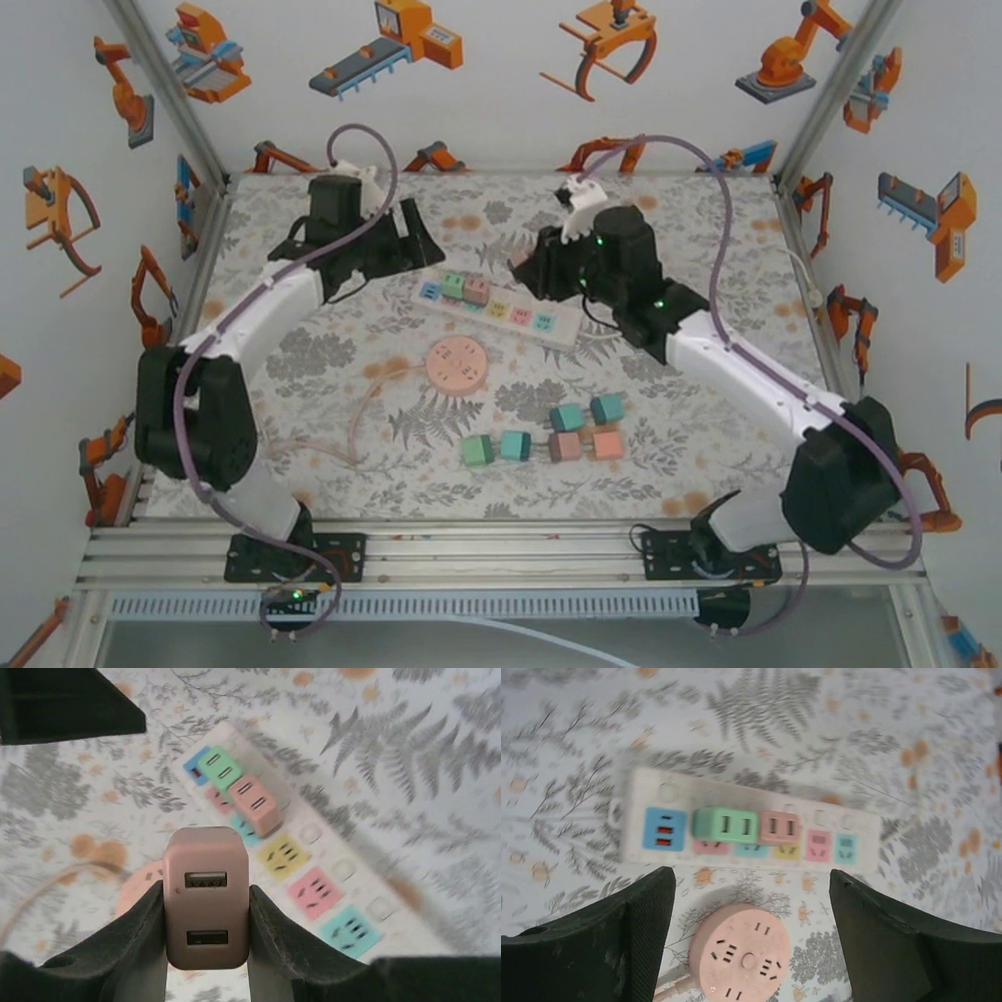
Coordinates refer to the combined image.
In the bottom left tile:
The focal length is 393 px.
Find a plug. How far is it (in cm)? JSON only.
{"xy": [205, 872], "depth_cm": 11.5}
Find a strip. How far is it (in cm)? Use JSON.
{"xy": [328, 852], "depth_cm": 33.1}
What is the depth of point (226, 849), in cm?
11.4
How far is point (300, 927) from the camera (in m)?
0.099
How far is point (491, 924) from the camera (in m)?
0.303
